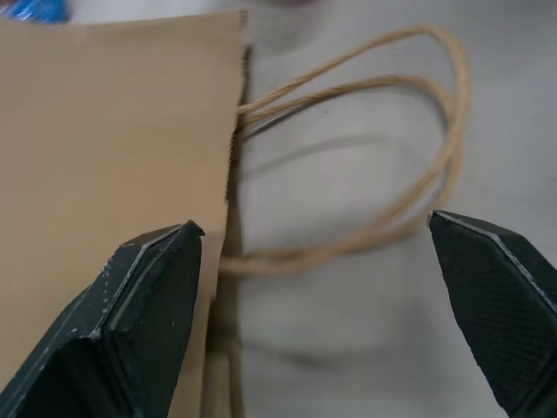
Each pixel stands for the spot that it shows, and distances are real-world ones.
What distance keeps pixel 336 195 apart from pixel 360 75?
5.8 cm

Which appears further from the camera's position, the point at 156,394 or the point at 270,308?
the point at 270,308

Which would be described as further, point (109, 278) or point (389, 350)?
point (389, 350)

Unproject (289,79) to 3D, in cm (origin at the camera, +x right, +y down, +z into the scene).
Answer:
(0.6, -6.5, 17.3)

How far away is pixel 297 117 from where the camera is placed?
0.164 metres

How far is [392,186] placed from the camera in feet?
0.428

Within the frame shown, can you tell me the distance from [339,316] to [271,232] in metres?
0.045

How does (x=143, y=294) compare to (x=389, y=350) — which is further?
(x=389, y=350)

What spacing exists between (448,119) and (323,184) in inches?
2.09

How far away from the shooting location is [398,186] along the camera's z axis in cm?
12.9

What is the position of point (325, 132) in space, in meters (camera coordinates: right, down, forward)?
(0.021, -0.034, 0.153)

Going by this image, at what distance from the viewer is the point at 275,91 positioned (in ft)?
0.571

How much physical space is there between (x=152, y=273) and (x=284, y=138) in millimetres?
109

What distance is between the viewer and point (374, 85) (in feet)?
0.489

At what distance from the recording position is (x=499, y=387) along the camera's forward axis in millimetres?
72

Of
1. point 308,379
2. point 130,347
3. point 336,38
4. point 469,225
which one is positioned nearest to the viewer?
point 130,347

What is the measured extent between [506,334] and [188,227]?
0.253 feet

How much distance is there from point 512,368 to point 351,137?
10.2 cm

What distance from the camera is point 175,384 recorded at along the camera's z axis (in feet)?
0.249

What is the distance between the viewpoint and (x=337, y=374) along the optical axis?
115mm

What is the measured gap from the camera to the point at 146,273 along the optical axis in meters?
0.067

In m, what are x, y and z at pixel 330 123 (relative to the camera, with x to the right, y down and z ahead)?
(0.023, -0.039, 0.154)

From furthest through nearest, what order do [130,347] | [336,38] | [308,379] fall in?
[336,38] → [308,379] → [130,347]
